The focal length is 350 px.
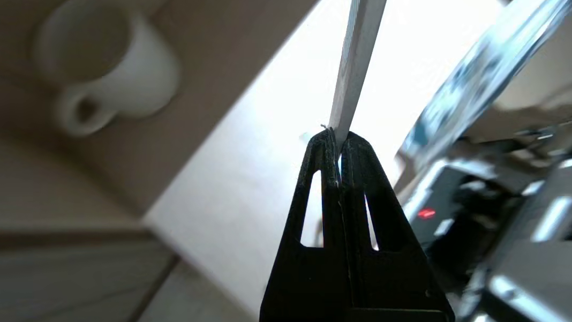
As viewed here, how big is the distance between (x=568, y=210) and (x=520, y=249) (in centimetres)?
6.6

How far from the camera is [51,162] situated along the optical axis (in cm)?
35.7

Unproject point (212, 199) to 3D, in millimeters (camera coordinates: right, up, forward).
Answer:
(-73, -38, 358)

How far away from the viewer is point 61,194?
0.316 meters

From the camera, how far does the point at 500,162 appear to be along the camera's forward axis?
79.5 centimetres

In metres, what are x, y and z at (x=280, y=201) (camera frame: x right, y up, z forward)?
(-0.005, -0.041, 0.349)

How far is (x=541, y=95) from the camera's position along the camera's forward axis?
1016 mm

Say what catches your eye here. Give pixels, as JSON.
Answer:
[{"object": "comb", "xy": [361, 46]}]

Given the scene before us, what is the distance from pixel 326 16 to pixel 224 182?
0.693 ft

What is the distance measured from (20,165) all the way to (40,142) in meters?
0.064

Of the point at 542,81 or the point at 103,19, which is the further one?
the point at 542,81

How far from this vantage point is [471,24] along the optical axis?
13.92 inches

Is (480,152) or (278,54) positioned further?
(480,152)

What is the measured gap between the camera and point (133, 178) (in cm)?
37.4

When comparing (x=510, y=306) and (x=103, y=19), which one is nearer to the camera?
(x=103, y=19)

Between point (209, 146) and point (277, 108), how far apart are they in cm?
8.1

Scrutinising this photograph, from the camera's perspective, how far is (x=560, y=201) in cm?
36.8

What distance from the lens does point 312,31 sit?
1.237 ft
